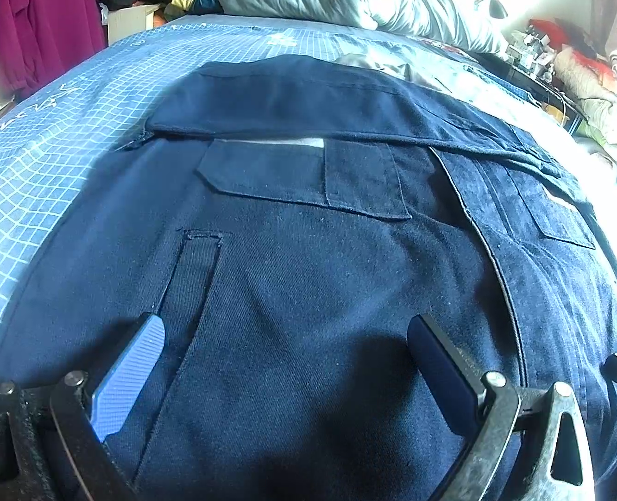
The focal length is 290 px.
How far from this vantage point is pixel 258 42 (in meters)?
0.463

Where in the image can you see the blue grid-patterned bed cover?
(33, 140)

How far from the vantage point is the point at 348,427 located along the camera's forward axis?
9.2cm

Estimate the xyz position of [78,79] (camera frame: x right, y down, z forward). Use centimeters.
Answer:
(-37.9, -28.7, 29.1)

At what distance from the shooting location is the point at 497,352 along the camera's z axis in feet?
0.372

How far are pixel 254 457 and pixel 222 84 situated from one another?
306 mm

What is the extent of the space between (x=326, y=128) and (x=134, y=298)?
0.185 metres

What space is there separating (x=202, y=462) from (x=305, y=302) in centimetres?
8.1

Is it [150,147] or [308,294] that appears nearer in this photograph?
[308,294]

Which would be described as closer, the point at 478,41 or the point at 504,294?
the point at 504,294

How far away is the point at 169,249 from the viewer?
5.18 inches

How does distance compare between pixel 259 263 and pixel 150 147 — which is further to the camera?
pixel 150 147

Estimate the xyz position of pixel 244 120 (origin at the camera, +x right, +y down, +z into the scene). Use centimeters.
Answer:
(-5.1, -10.6, 21.0)

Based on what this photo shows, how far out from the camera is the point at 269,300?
123 millimetres

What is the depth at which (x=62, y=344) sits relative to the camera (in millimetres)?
89

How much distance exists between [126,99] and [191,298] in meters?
0.266

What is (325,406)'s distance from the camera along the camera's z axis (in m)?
0.097

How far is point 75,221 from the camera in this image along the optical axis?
13.0 centimetres
